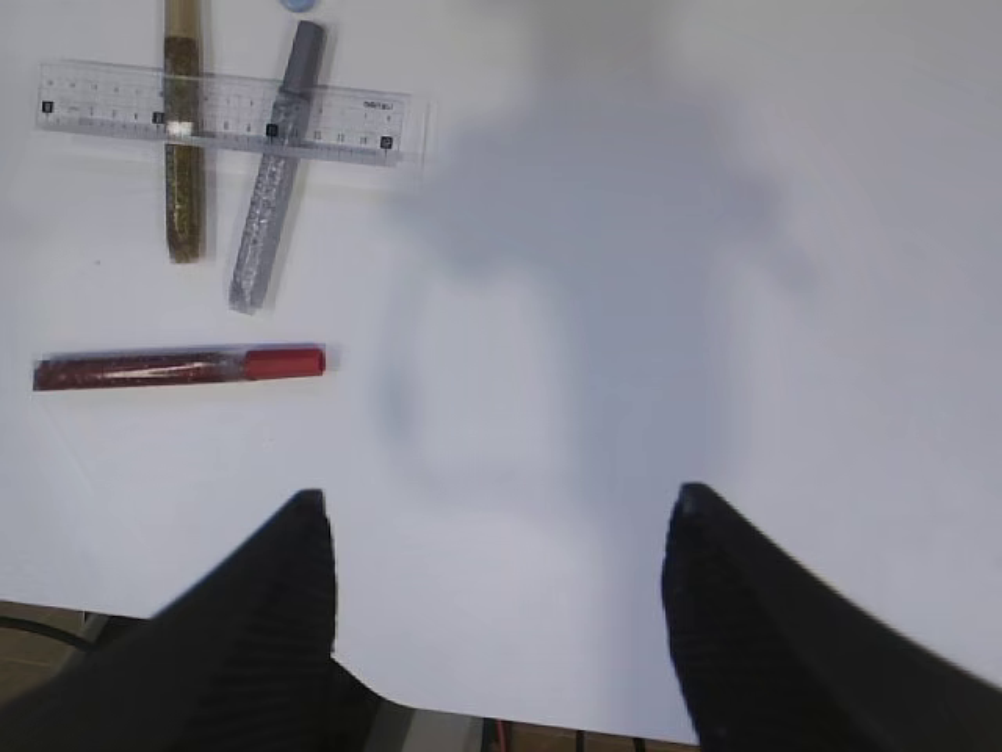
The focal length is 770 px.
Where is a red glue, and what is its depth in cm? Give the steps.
Position in the image: (180, 365)
Opposite edges: (32, 374), (326, 359)
Size in the image = sqrt((326 - 32)^2 + (374 - 359)^2) = 294 px
Physical size: about 13.1 cm
Depth = focal length * physical size / size in the image = 770 * 13.1 / 294 = 34.3 cm
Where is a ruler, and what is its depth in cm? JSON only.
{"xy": [229, 110], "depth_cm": 34.4}
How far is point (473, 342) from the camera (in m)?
0.35
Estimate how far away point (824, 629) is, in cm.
7.8
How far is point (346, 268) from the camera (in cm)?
35.2
